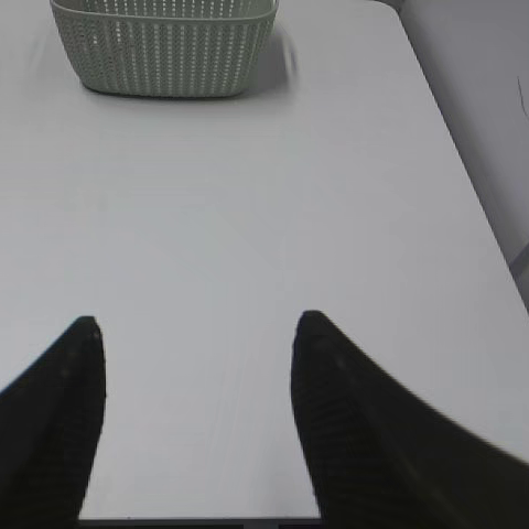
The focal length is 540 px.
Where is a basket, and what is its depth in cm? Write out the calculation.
Position in the image: (157, 49)
Edges: (65, 49), (261, 49)
Size in the image = 261 - 65 = 196 px
Physical size: about 17.1 cm
Distance from the camera = focal length * physical size / size in the image = 540 * 17.1 / 196 = 47.1 cm
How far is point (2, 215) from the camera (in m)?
0.418
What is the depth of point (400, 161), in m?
0.472
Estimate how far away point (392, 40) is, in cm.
58.8
